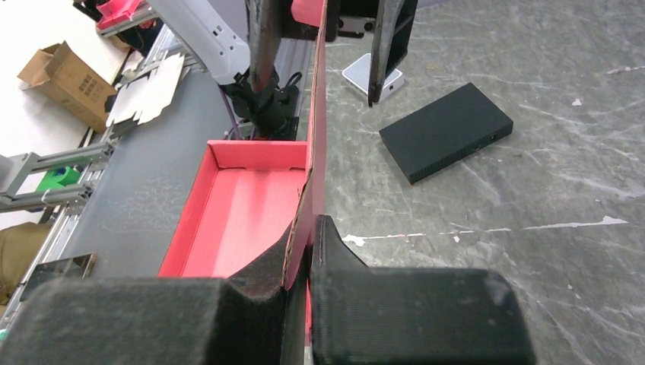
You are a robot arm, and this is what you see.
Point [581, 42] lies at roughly 0.500 m from the camera.
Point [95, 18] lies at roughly 1.296 m from the camera.
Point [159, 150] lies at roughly 0.739 m from the camera.
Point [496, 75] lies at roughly 0.525 m from the camera.
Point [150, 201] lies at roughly 0.656 m from the camera.
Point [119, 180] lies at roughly 0.734 m from the camera.
